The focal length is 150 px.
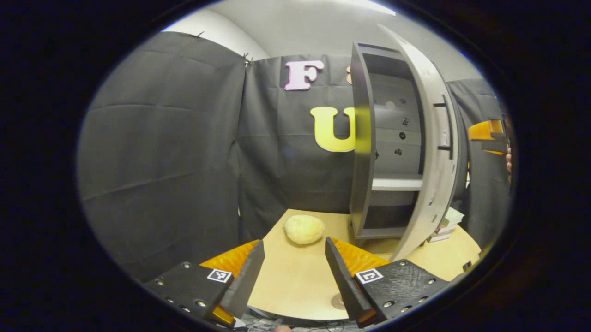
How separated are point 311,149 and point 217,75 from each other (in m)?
0.920

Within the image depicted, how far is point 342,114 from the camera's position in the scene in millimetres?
893

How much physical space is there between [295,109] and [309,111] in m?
0.102

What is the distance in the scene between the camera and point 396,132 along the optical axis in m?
0.643

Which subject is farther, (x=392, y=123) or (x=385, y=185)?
(x=392, y=123)

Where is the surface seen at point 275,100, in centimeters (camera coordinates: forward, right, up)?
(97.5, -14.9, 56.8)

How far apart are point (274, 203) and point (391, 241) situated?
2.748 feet

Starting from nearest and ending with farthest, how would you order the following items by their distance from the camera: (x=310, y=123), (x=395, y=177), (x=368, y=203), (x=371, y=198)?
(x=368, y=203)
(x=395, y=177)
(x=371, y=198)
(x=310, y=123)

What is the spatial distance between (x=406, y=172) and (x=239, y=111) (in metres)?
1.213

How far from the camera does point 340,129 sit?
0.895 metres

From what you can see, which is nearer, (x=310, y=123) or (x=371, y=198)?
(x=371, y=198)

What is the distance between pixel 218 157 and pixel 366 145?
81.9 centimetres

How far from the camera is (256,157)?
39.93 inches

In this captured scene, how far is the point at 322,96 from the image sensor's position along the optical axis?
91.6 cm

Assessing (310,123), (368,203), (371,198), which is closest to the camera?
(368,203)

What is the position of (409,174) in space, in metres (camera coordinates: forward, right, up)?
(0.630, 0.622, -0.036)

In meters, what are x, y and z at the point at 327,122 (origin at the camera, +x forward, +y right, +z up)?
(0.907, 0.205, 0.340)

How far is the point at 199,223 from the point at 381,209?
1026mm

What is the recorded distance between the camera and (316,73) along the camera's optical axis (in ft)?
2.971

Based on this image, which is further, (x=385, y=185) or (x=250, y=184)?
(x=250, y=184)

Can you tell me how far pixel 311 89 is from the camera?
927 millimetres

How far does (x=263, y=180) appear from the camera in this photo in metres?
1.051

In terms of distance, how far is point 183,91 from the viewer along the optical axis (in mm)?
546
